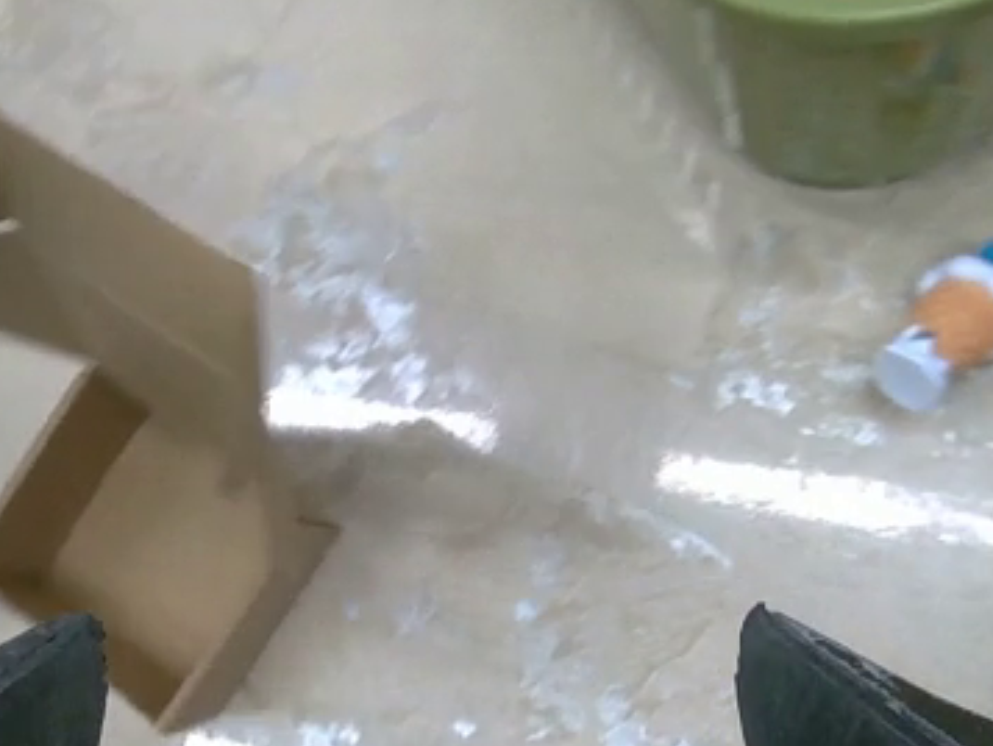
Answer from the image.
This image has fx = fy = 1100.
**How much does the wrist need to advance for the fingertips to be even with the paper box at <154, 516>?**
Around 23.3 centimeters.

